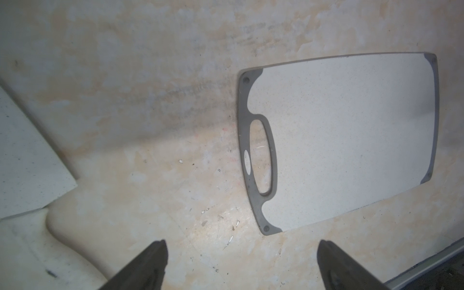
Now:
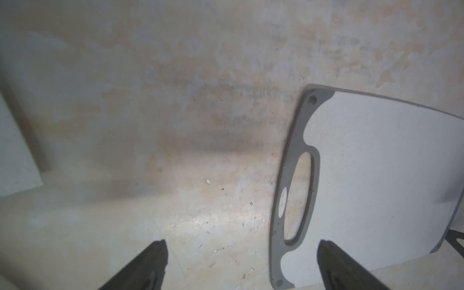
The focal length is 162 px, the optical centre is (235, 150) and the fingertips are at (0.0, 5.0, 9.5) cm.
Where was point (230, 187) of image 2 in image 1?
[198, 161]
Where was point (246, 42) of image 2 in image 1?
[176, 59]
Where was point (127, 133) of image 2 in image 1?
[117, 143]
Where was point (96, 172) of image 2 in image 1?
[106, 172]
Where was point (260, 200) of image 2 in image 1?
[226, 166]
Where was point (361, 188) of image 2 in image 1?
[317, 136]
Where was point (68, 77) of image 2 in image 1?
[75, 119]
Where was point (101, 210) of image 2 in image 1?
[116, 197]
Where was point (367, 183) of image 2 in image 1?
[322, 130]
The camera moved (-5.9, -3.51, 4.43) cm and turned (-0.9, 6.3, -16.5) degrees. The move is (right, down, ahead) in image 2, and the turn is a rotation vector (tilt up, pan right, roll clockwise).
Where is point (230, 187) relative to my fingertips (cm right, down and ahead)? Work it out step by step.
In image 1: (198, 161)
Lens distortion: small
With the camera's turn undone = (198, 161) rotated by (0.9, -6.3, 16.5) degrees = (178, 145)
Shift in x = 178 - 230 = -52 px
Pixels from centre = 178 - 235 = -57 px
Depth = (focal length × move right - pixels from centre × move ahead) / shift = (162 × (-5.9) - (-57) × 4.43) / (-52) = (-955.8 - (-252.51)) / (-52) = -703.29 / (-52) = 13.5 cm
Right of the camera ≈ -0.4 cm
Down from the camera ≈ 2.9 cm
From the fingertips = (right, down, depth) - fingertips = (-0.4, 2.9, 13.5) - (0.0, 5.0, 9.5) = (-0.4, -2.1, 4.0) cm
Between the fingers? no
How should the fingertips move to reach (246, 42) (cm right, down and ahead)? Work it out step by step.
In image 1: (176, 59)
Lens distortion: small
With the camera's turn undone = (176, 59) rotated by (0.9, -6.3, 16.5) degrees = (185, 36)
Shift in x = 185 - 246 = -61 px
Pixels from centre = 185 - 235 = -50 px
Depth = (focal length × move right - pixels from centre × move ahead) / shift = (162 × (-5.9) - (-50) × 4.43) / (-61) = (-955.8 - (-221.5)) / (-61) = -734.3 / (-61) = 12.0 cm
Right of the camera ≈ 0.8 cm
Down from the camera ≈ -7.5 cm
From the fingertips = (right, down, depth) - fingertips = (0.8, -7.5, 12.0) - (0.0, 5.0, 9.5) = (0.8, -12.5, 2.5) cm
Between the fingers? no
